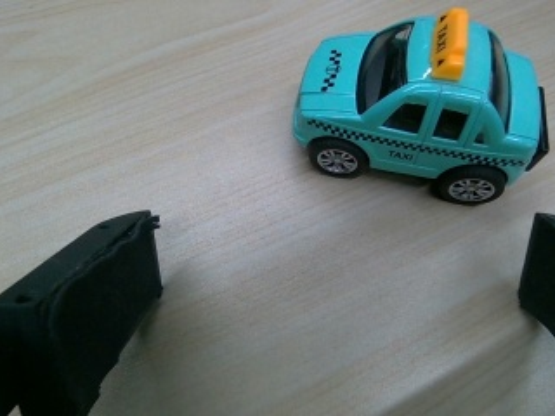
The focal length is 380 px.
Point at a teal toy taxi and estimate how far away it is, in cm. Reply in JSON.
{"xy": [420, 103], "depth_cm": 8.8}
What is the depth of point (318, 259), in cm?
10.4
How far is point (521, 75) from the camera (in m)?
0.10
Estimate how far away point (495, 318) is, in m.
0.10
